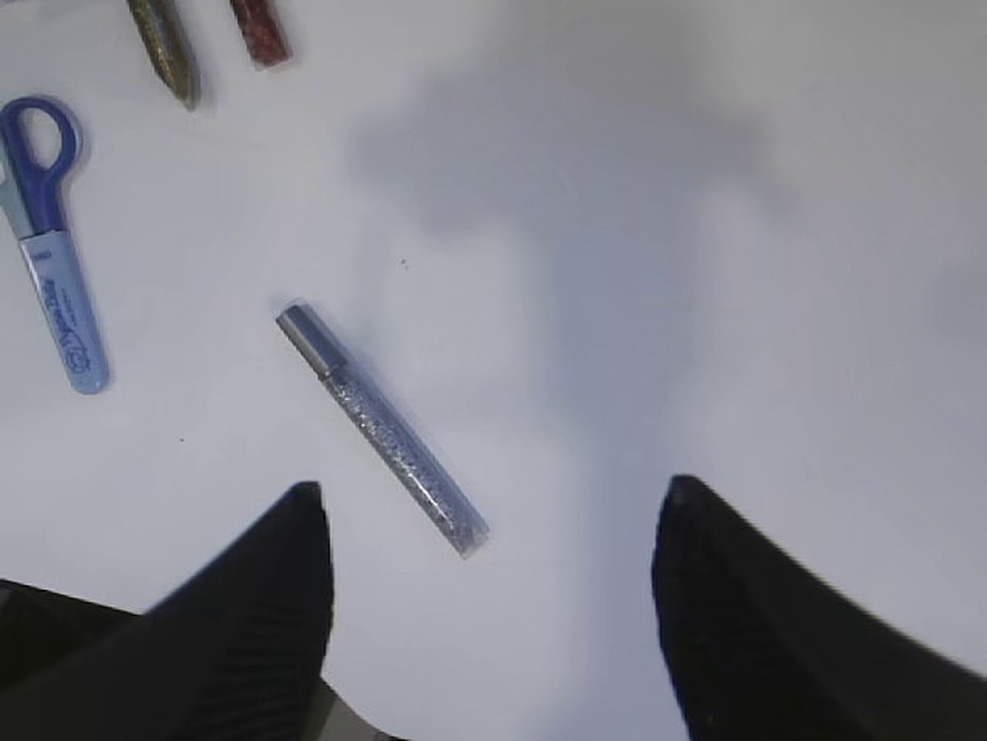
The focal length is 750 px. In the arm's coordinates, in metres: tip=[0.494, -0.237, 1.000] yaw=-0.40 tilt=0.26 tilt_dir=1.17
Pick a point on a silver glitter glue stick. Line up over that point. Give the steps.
Silver glitter glue stick: at (386, 431)
Where the gripper would land: (480, 320)
Offset right in the picture ≈ -0.040 m
Offset up in the picture ≈ -0.045 m
Picture right, in the arm's axes = (cos(yaw), sin(yaw)) = (cos(-0.40), sin(-0.40)) = (0.921, -0.389)
Picture up, in the arm's axes = (-sin(yaw), cos(yaw)) = (0.389, 0.921)
Move = offset right * picture right + offset up * picture up = -0.040 * (0.921, -0.389) + (-0.045) * (0.389, 0.921) = (-0.054, -0.026) m
New position = tip + move = (0.494, -0.237) + (-0.054, -0.026) = (0.440, -0.263) m
Distance to move = sqrt((-0.054)^2 + (-0.026)^2) = 0.060 m
Lined up already (within 0.02 m)? 0.060 >= 0.02, so no
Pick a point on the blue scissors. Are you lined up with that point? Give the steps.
Blue scissors: at (28, 189)
Where the gripper would land: (480, 320)
Offset right in the picture ≈ -0.183 m
Offset up in the picture ≈ 0.055 m
Picture right, in the arm's axes = (cos(yaw), sin(yaw)) = (cos(-0.40), sin(-0.40)) = (0.921, -0.389)
Picture up, in the arm's axes = (-sin(yaw), cos(yaw)) = (0.389, 0.921)
Move = offset right * picture right + offset up * picture up = -0.183 * (0.921, -0.389) + 0.055 * (0.389, 0.921) = (-0.147, 0.122) m
New position = tip + move = (0.494, -0.237) + (-0.147, 0.122) = (0.347, -0.115) m
Distance to move = sqrt((-0.147)^2 + 0.122^2) = 0.191 m
Lined up (within 0.02 m)? 0.191 >= 0.02, so no
